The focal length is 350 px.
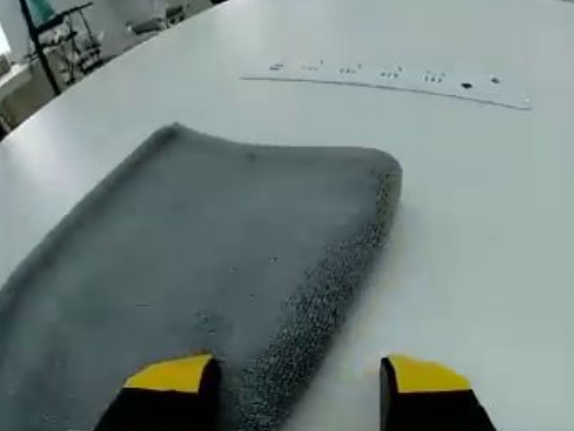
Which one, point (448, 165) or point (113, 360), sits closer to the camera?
point (113, 360)

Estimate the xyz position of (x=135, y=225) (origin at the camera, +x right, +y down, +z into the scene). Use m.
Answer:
(-0.086, 0.006, 0.188)

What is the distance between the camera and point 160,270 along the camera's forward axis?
16.0cm

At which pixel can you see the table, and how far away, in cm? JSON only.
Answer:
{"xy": [569, 232], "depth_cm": 14.5}

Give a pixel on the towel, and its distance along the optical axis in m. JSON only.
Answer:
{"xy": [187, 248], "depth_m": 0.166}

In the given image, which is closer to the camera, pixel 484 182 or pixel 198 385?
pixel 198 385

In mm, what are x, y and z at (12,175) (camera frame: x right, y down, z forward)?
(-350, -48, 348)

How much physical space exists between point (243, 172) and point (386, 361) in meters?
0.131

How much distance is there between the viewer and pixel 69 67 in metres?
1.747

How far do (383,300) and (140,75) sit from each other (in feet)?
1.626

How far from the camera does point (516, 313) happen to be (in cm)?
12.6

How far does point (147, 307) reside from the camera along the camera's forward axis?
0.146 metres

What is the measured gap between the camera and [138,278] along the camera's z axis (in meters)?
0.159

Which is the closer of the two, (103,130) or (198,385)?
(198,385)

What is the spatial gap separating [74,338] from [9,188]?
0.306m

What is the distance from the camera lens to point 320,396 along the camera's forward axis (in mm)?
124

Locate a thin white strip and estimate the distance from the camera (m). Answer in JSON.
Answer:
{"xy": [386, 79], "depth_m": 0.297}

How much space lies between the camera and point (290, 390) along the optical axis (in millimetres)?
115

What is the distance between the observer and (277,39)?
0.448 m

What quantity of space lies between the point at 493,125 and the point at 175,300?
0.236 metres
